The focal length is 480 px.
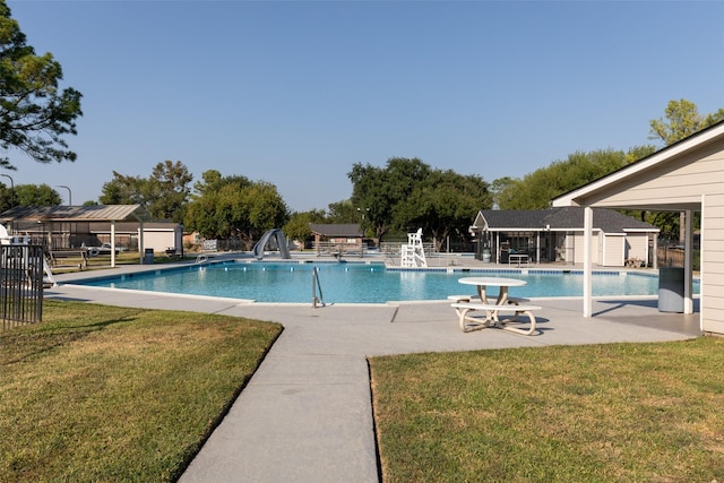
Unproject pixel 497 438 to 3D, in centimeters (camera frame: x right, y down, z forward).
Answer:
(99, 145, 356)

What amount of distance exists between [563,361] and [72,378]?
18.0 ft

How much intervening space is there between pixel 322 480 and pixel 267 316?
6622 mm

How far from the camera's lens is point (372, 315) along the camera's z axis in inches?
376

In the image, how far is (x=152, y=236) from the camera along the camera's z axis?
4806 centimetres

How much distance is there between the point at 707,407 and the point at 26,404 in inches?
235

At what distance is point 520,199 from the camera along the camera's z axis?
4950 cm

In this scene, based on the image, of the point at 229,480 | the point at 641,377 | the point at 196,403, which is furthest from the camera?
the point at 641,377

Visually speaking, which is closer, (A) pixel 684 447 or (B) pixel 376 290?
(A) pixel 684 447

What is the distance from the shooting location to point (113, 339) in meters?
6.84

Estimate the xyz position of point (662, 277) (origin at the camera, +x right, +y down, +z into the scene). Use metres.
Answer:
(6.10, 0.74, 9.84)

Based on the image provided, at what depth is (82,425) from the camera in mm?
3721

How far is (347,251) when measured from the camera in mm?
38375

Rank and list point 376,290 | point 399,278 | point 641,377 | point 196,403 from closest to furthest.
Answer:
point 196,403 < point 641,377 < point 376,290 < point 399,278

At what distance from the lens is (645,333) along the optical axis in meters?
7.82

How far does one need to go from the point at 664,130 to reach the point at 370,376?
38.7 metres

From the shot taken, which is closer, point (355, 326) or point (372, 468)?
point (372, 468)

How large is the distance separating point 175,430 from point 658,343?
21.5 feet

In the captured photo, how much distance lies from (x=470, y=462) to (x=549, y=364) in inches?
115

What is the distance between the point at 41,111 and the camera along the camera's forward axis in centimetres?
2408

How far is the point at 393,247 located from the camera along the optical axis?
125ft

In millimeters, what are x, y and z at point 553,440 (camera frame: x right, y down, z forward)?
(1400, 1454, 3537)
